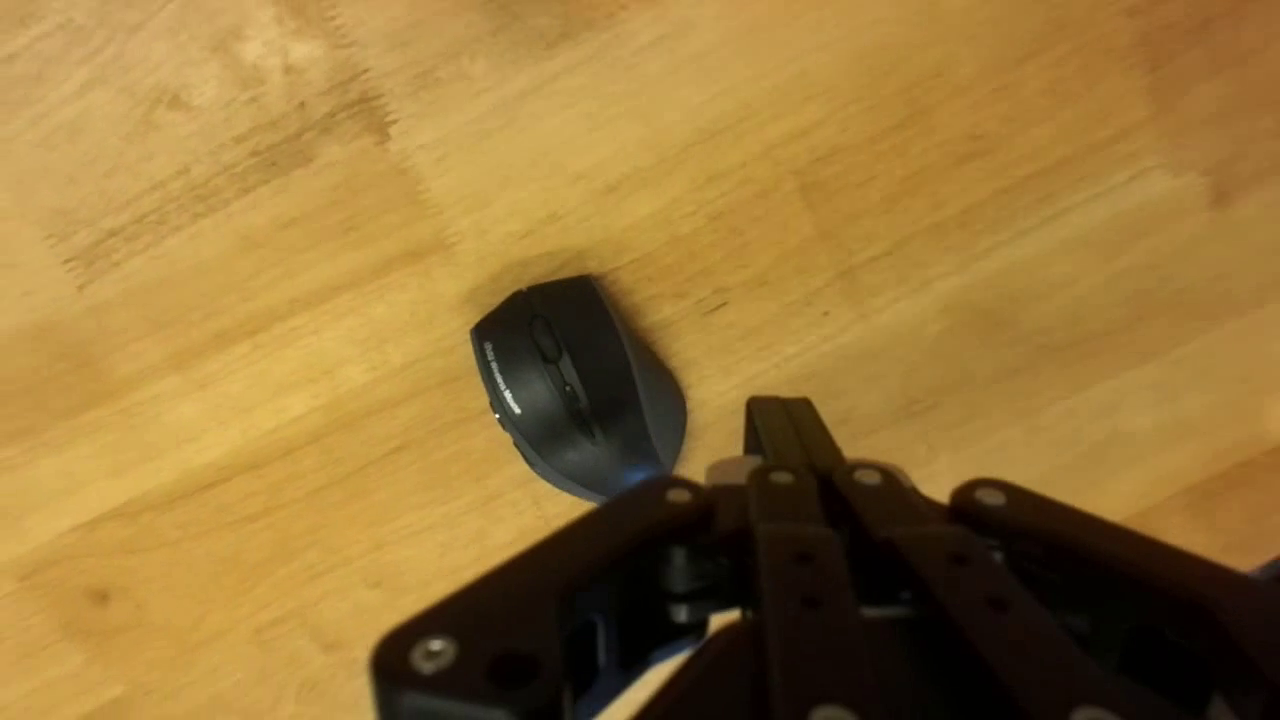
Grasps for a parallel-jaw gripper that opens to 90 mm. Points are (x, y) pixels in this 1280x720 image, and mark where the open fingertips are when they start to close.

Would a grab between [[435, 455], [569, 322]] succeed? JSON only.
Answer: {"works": false, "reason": "finger_hits_object"}

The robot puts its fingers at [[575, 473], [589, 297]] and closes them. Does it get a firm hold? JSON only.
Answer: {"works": false, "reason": "too_narrow"}

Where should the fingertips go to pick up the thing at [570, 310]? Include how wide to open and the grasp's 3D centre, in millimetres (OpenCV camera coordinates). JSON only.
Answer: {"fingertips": [[492, 439], [668, 333]], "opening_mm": 85, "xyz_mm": [-26, 9, 303]}

